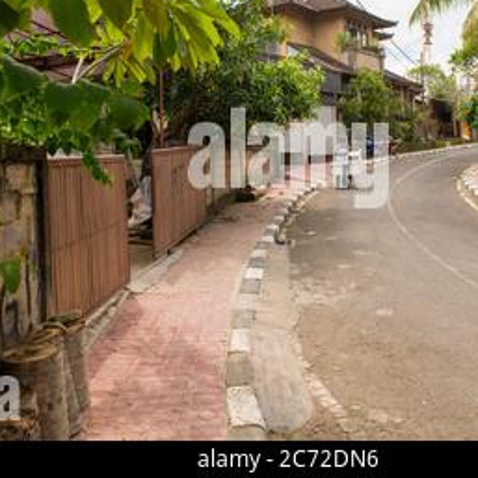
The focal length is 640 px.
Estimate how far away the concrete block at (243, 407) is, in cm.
464.5
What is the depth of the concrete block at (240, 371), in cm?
548.8
